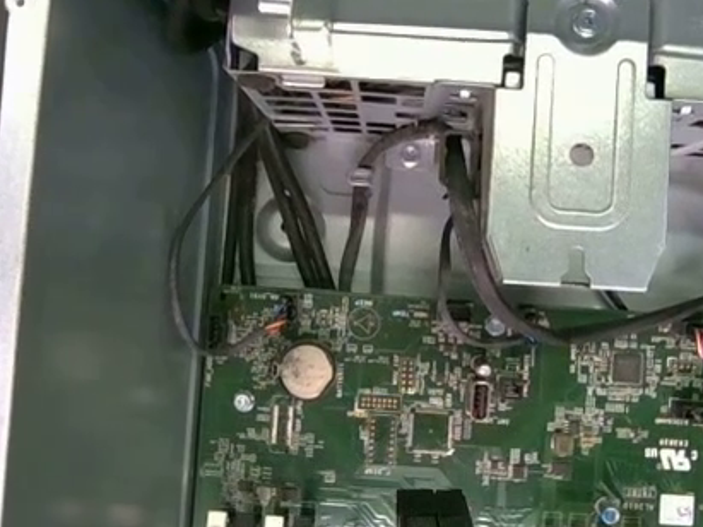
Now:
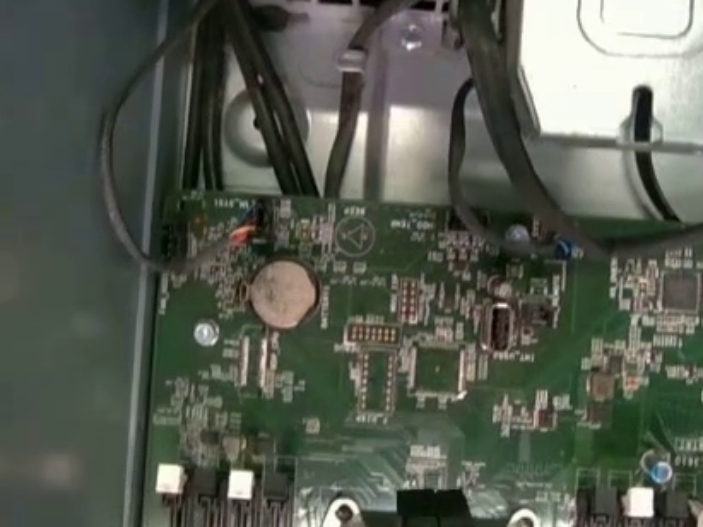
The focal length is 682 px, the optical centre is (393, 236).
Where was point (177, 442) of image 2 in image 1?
[219, 490]
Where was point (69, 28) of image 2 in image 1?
[153, 189]
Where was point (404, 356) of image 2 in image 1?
[404, 420]
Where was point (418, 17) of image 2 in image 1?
[415, 142]
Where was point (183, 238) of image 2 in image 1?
[225, 325]
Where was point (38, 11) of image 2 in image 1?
[136, 186]
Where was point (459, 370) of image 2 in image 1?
[448, 431]
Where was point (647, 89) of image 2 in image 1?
[580, 251]
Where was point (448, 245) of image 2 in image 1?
[439, 331]
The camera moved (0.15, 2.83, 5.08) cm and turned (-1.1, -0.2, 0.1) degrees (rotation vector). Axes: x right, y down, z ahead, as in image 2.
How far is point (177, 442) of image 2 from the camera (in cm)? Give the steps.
Match in image 1: (219, 490)
Lens distortion: small
Without the rotation = (219, 490) rotated by (1.1, 0.2, -0.1) degrees = (223, 475)
Parallax in x = 223 - 177 = 46 px
Pixels from centre = 223 - 393 = -170 px
Depth = (focal length * move right - pixels from centre * move ahead) / parallax = (682 * 0.15 - (-170) * 5.08) / 46 = (102.3 - (-863.6)) / 46 = 965.9 / 46 = 21.0 cm
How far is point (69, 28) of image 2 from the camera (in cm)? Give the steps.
Match in image 1: (153, 189)
Lens distortion: small
Without the rotation = (153, 189) rotated by (1.1, 0.2, -0.1) degrees = (155, 176)
Parallax in y = 176 - 28 = 148 px
Pixels from centre = 176 - 236 = -60 px
Depth = (focal length * move down - pixels from centre * move ahead) / parallax = (682 * 2.83 - (-60) * 5.08) / 148 = (1930.06 - (-304.8)) / 148 = 2234.86 / 148 = 15.1 cm
